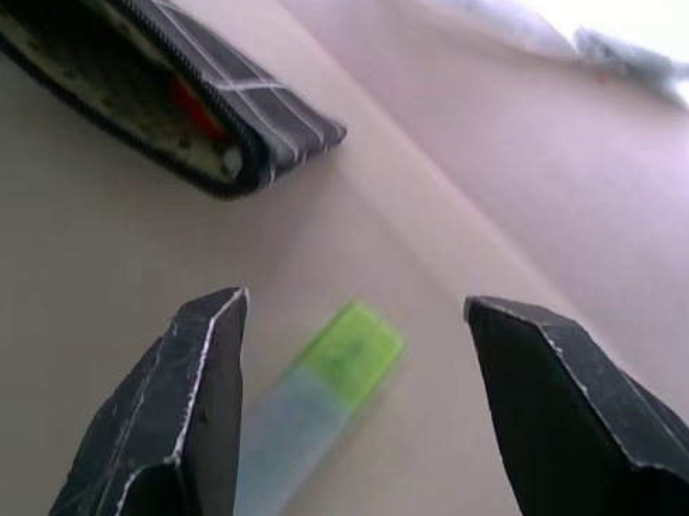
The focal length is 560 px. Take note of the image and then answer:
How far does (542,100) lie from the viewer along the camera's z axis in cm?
32.9

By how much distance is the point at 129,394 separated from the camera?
0.07 metres

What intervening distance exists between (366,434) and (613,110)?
0.30 metres

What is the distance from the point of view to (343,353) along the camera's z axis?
167 millimetres

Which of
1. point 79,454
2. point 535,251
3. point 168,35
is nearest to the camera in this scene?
point 79,454

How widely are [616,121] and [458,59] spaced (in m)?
0.11

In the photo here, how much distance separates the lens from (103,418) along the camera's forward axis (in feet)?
0.21

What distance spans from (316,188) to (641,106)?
0.28m

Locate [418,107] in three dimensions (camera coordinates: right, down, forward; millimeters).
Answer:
(36, -74, 275)

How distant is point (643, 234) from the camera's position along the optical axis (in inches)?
11.26

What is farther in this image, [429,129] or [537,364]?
[429,129]

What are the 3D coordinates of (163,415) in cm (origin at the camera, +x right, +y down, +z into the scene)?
(-2.0, 1.8, 6.1)

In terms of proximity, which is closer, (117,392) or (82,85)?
(117,392)

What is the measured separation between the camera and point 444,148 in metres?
0.26

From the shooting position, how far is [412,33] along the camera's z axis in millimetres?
315

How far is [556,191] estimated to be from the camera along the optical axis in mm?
278

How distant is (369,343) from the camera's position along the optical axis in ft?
0.57

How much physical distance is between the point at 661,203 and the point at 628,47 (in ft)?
0.39

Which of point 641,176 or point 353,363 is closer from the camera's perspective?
point 353,363

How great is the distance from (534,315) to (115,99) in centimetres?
13.6

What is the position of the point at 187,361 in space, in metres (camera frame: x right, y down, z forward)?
(-0.019, 0.013, 0.068)

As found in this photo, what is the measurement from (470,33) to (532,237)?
157mm

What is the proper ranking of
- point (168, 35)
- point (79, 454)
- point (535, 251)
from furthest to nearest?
point (535, 251)
point (168, 35)
point (79, 454)
